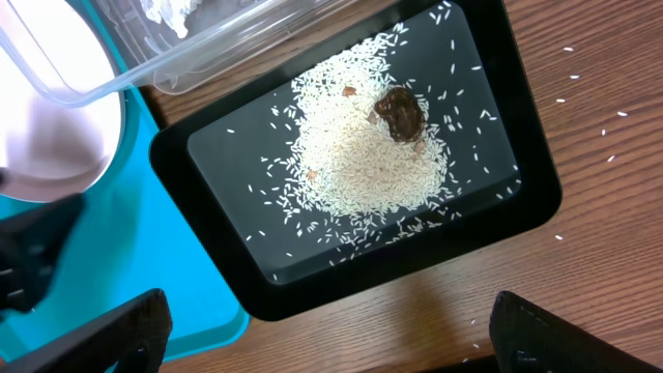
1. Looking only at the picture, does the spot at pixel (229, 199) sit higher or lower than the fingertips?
Higher
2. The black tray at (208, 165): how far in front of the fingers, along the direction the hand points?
About 0.204 m
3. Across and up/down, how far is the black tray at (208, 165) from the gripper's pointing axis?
Left by 0.107 m, down by 0.036 m
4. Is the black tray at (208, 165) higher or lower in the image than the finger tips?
Higher
